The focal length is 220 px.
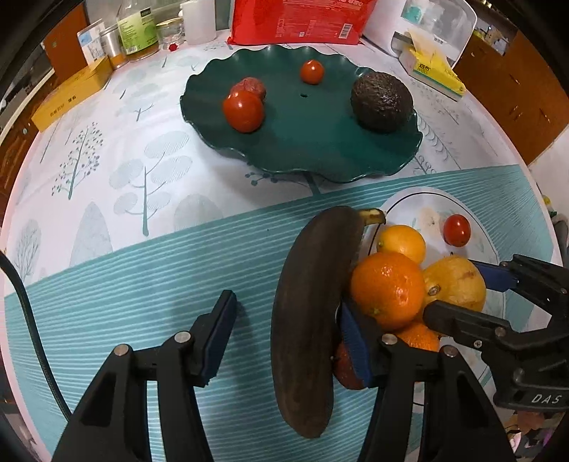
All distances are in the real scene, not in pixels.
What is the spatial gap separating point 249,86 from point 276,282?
0.165m

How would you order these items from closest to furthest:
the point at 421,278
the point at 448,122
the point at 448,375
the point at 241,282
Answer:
the point at 448,375 < the point at 421,278 < the point at 241,282 < the point at 448,122

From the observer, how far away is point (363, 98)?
0.152 m

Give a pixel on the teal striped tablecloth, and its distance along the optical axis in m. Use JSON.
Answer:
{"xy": [124, 301], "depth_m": 0.116}

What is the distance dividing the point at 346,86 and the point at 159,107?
0.222 meters

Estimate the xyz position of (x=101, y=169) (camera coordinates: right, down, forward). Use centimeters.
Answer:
(-17.7, -7.0, 15.0)

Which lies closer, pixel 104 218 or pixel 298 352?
pixel 298 352

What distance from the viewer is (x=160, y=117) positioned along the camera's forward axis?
0.581 feet

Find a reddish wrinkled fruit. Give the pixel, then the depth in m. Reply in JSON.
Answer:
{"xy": [250, 85], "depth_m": 0.156}

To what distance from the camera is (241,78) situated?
0.198m

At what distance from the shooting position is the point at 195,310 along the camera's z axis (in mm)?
121

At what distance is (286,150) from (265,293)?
0.353 feet

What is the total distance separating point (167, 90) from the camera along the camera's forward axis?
0.197 meters

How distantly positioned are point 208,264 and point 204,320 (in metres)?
0.047

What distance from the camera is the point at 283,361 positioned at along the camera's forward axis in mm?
90

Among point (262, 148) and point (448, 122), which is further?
point (448, 122)

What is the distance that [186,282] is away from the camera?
0.126 metres

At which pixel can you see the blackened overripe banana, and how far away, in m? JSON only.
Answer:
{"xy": [311, 313], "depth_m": 0.095}

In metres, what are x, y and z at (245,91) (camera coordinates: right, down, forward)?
(-0.031, -0.120, 0.145)

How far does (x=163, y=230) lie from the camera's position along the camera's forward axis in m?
0.136
